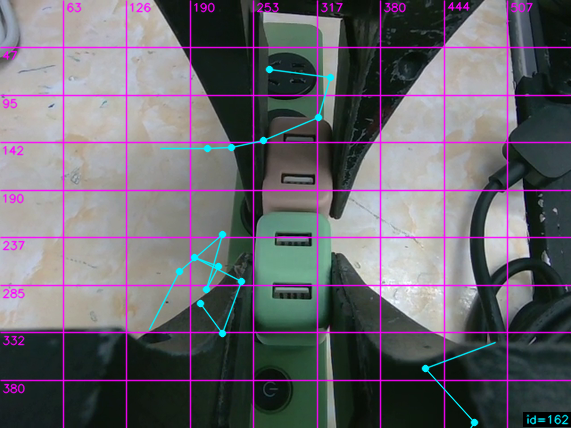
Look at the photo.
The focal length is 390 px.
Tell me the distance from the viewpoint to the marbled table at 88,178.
Around 230 mm.
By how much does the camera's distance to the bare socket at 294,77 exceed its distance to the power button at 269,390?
The bare socket at 294,77 is farther by 75 mm.
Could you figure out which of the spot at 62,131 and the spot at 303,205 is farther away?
The farther one is the spot at 62,131.
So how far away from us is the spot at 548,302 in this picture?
The spot at 548,302 sits about 174 mm away.
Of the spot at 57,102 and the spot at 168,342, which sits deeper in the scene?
the spot at 57,102
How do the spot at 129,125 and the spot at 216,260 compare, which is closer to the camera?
The spot at 216,260, by the look of it.
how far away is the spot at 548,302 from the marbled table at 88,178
approx 253 mm
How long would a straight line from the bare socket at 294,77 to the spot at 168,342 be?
I'd say 189 mm.
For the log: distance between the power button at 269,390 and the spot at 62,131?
Straight line: 205 mm.
